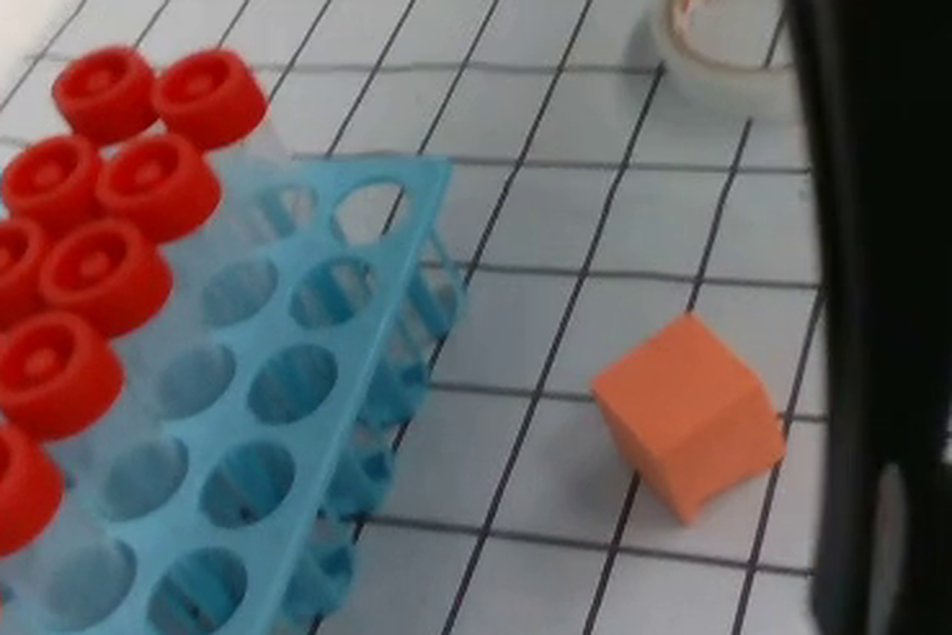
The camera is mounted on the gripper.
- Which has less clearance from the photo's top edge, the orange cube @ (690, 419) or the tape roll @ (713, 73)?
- The tape roll.
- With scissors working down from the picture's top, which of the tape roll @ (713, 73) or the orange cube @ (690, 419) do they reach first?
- The tape roll.
